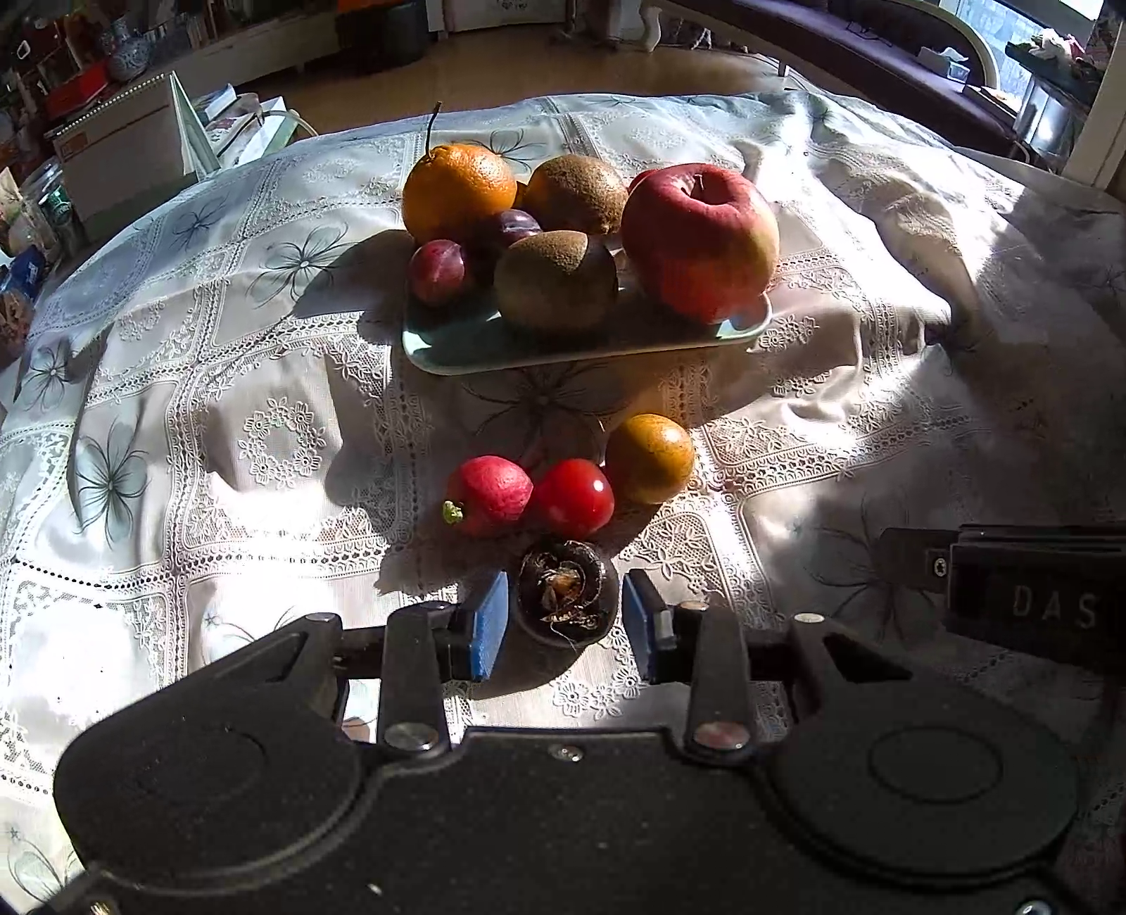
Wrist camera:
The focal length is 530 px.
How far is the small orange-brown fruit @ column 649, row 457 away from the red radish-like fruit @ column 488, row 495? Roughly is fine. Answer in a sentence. The Euclidean distance from the small orange-brown fruit @ column 649, row 457 to the red radish-like fruit @ column 488, row 495 measures 7 cm.
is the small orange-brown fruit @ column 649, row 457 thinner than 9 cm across Yes.
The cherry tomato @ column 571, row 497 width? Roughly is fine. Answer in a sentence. From the image, the width of the cherry tomato @ column 571, row 497 is estimated at 3 cm.
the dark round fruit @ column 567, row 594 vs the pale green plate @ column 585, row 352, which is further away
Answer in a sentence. Of the dark round fruit @ column 567, row 594 and the pale green plate @ column 585, row 352, the camera is farther from the pale green plate.
